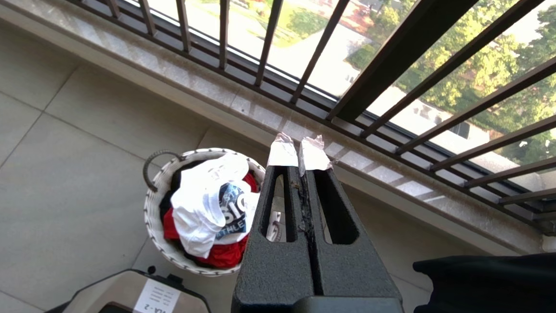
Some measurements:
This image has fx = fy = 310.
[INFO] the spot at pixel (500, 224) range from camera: 95.1 centimeters.
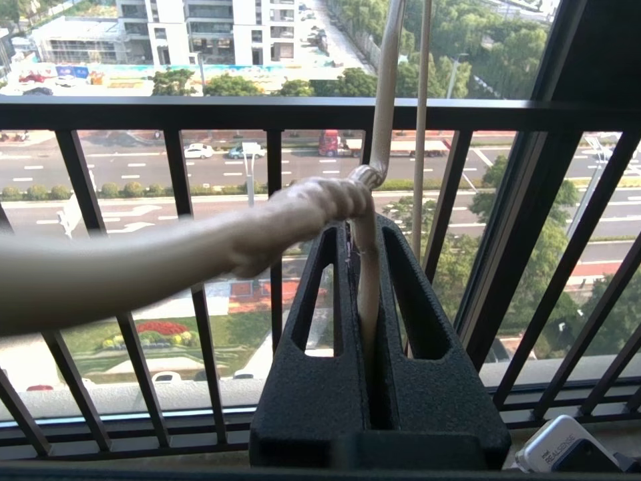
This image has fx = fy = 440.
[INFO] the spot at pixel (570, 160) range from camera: 58.7 centimeters.
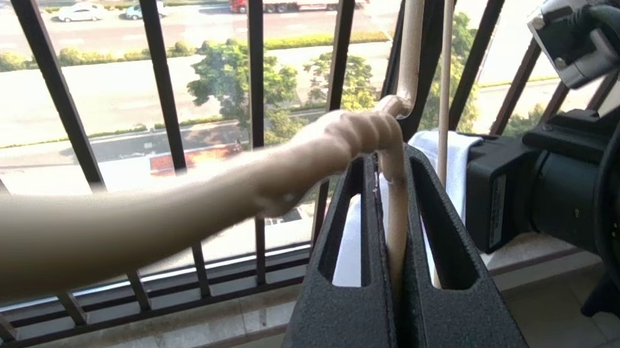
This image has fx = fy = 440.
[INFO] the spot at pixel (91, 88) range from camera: 54.8 centimeters.
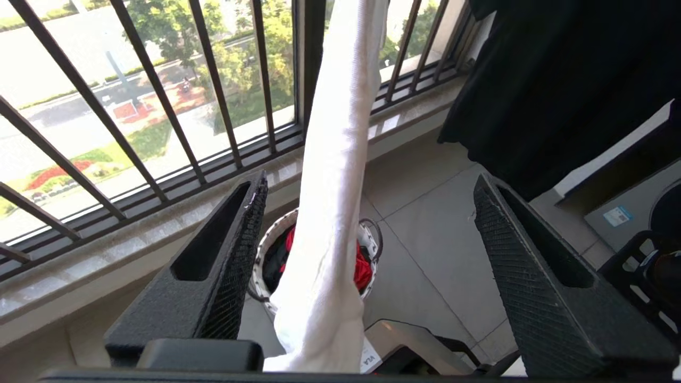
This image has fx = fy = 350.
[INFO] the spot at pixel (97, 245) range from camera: 86.7 centimeters.
